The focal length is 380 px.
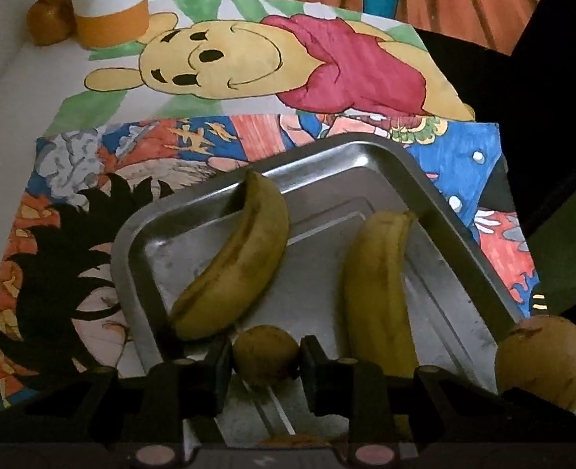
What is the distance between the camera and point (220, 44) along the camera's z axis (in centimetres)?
33.9

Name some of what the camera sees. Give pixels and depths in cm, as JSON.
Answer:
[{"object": "metal tray", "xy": [431, 210], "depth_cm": 23.1}, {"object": "small brown round fruit", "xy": [264, 352], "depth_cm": 14.3}, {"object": "orange", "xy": [49, 18], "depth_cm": 29.8}]

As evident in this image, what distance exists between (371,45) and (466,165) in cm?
19.4

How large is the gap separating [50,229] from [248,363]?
167mm

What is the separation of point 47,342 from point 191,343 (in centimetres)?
8.6

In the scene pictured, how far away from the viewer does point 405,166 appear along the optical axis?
0.243 meters

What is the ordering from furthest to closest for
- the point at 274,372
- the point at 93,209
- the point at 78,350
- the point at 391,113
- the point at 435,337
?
the point at 391,113, the point at 93,209, the point at 435,337, the point at 78,350, the point at 274,372

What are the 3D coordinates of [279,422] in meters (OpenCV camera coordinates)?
(-0.003, 0.094, 0.171)

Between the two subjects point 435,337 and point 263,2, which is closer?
point 435,337

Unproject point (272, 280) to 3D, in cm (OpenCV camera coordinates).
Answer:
(-0.9, 2.6, 21.0)

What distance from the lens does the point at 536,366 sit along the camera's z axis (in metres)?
0.124

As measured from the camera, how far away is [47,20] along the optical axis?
11.76 inches

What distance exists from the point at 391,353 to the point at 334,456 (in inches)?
4.59

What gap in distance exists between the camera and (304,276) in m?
0.213

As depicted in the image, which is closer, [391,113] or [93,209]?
[93,209]

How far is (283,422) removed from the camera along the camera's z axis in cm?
17.1

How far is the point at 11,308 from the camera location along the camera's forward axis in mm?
178

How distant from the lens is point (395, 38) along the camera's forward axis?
39.4 cm
